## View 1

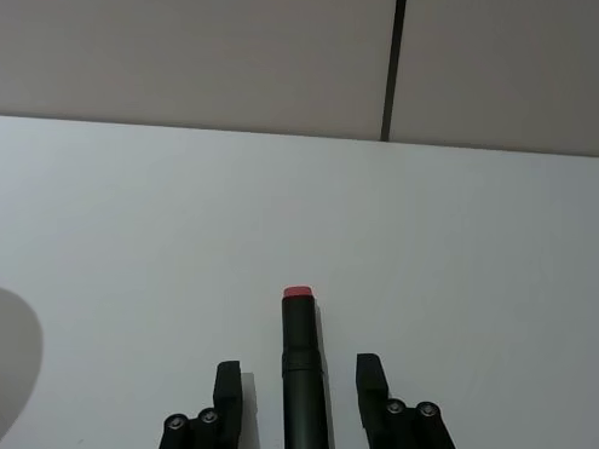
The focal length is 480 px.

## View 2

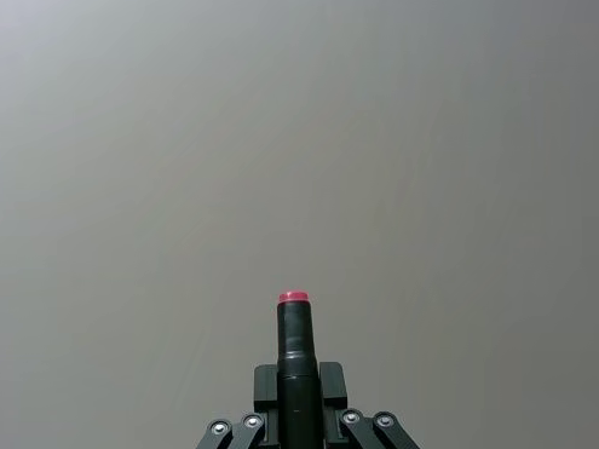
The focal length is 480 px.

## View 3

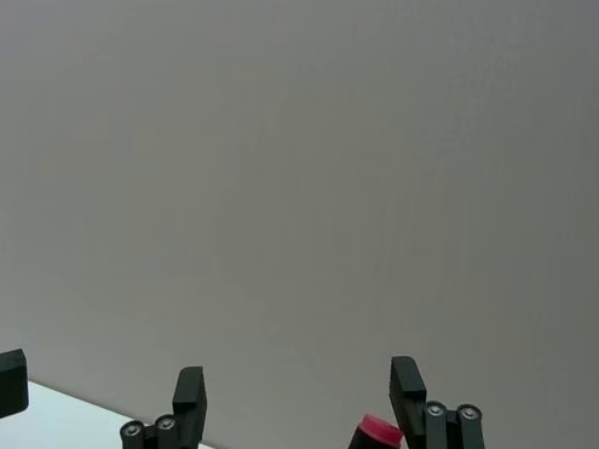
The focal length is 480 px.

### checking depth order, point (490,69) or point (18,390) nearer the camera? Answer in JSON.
{"estimate": "point (18,390)"}

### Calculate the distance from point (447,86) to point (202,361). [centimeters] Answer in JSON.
{"estimate_cm": 25.5}

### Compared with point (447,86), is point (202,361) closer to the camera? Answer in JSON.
{"estimate": false}

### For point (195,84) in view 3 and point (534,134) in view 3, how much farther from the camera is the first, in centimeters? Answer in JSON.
{"estimate_cm": 5.4}

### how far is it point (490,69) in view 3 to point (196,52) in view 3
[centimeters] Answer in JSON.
{"estimate_cm": 18.4}

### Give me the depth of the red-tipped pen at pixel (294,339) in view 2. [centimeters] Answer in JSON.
{"estimate_cm": 15.4}

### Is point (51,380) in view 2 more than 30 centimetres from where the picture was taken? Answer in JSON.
{"estimate": true}

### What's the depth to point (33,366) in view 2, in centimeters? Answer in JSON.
{"estimate_cm": 39.0}

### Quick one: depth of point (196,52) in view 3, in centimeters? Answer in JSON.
{"estimate_cm": 31.9}

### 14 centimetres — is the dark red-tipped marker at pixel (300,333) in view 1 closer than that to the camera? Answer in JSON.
{"estimate": false}

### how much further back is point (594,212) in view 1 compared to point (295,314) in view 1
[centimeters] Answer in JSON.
{"estimate_cm": 5.8}

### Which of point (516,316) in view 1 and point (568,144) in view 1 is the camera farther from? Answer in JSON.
{"estimate": "point (568,144) in view 1"}

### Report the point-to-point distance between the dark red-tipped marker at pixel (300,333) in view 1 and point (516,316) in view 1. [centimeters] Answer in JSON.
{"estimate_cm": 10.1}

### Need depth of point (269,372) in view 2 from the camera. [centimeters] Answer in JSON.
{"estimate_cm": 14.9}

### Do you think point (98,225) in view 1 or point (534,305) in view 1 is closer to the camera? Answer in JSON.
{"estimate": "point (534,305) in view 1"}

